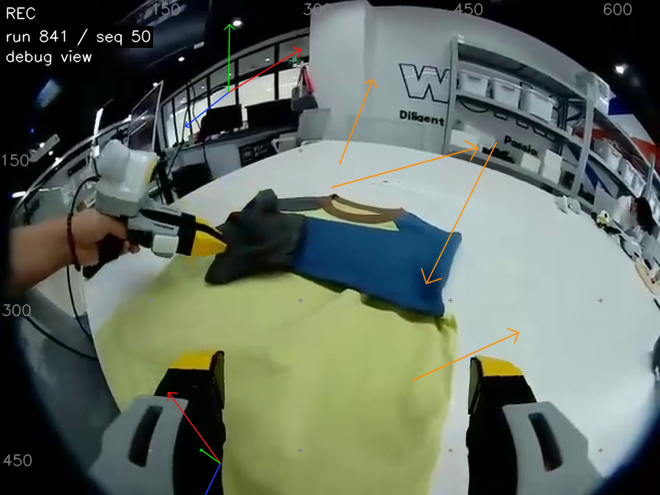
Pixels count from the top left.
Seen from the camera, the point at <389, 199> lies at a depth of 39.6 cm.
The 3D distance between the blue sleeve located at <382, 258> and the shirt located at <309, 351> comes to 13.1 cm.
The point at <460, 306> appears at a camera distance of 19.4 cm.
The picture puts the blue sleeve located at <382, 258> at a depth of 24.2 cm.
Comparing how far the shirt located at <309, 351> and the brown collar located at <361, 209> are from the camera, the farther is the brown collar.
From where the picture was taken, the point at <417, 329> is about 17.5 cm away.
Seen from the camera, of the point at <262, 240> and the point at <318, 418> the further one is the point at <262, 240>.
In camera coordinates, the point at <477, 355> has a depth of 15.0 cm.
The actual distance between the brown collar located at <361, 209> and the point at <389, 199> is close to 7.9 cm.
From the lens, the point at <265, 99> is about 289.6 cm away.
